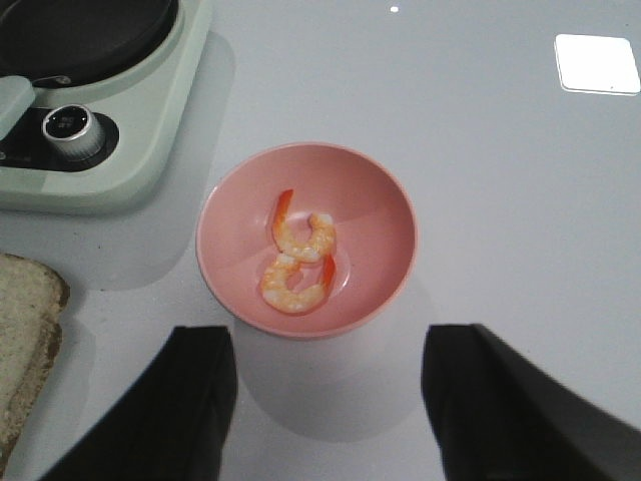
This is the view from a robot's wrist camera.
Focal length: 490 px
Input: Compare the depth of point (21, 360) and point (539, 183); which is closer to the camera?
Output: It's point (21, 360).
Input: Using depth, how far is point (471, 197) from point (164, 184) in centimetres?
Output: Around 24.1cm.
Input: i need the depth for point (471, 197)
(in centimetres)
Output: That's 38.3cm.
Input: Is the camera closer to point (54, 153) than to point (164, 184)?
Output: Yes.
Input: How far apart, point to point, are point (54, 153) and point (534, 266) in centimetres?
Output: About 33.8cm.
